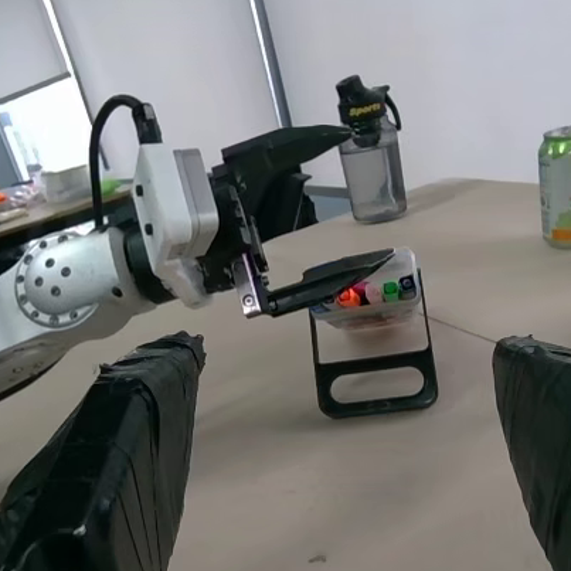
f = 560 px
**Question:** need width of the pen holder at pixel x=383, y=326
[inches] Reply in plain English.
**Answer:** The pen holder at pixel x=383, y=326 has a width of 3.0 inches.

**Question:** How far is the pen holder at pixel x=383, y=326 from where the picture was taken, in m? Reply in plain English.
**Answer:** The pen holder at pixel x=383, y=326 appears at a camera distance of 0.366 meters.

